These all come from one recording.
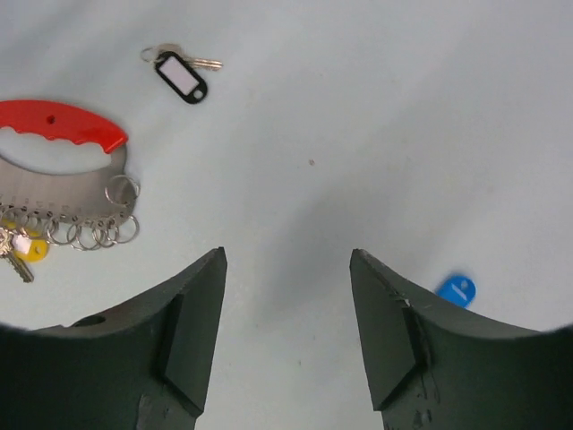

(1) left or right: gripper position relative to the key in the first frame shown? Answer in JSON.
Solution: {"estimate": "right"}
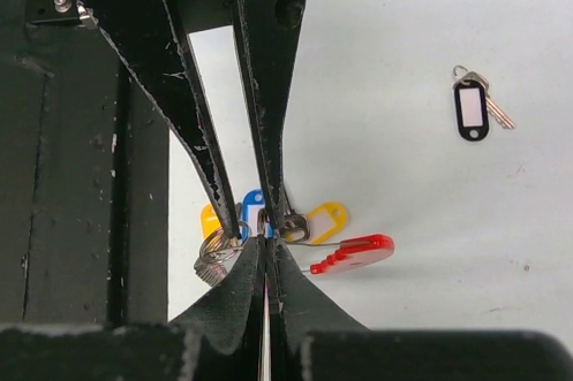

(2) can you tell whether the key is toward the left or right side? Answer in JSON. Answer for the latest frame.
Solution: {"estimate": "right"}
